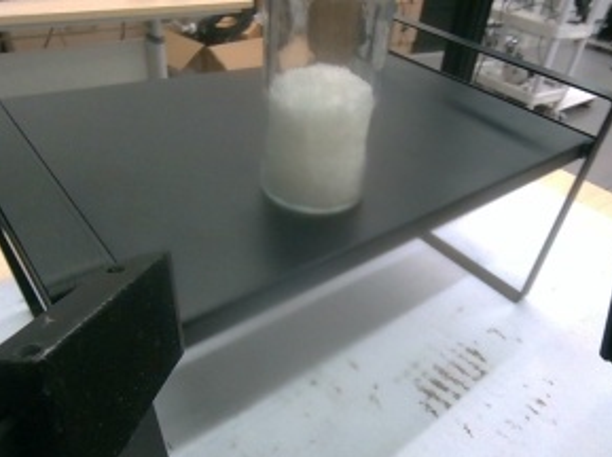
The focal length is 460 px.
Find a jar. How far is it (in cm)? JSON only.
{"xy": [325, 34], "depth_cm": 15.4}
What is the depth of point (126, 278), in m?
0.077
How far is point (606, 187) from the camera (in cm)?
220.4
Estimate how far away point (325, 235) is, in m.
0.186
